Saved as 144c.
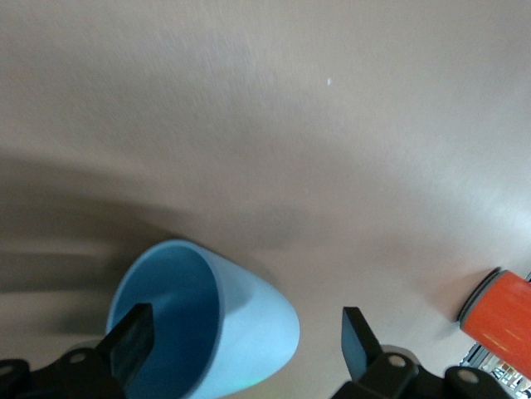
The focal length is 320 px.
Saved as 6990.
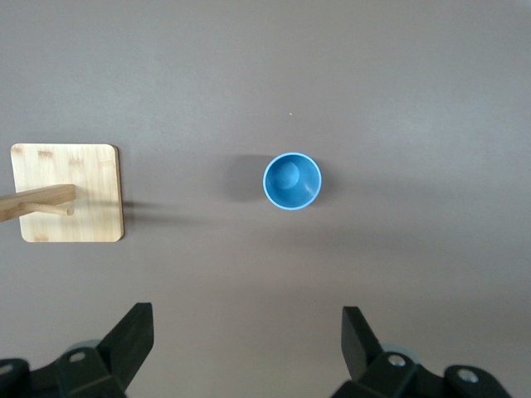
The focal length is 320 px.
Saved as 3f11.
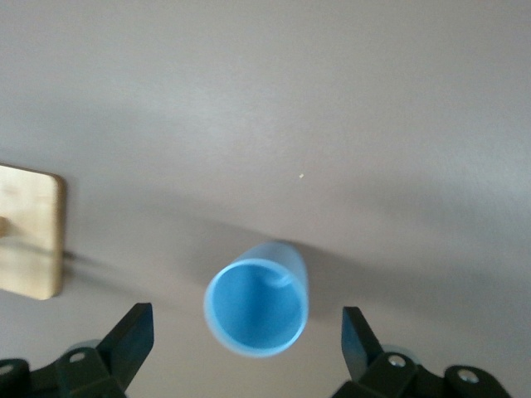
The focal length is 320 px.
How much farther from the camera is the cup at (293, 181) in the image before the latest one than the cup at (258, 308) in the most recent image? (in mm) 229 millimetres
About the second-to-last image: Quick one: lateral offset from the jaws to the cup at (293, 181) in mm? 52 millimetres to the right
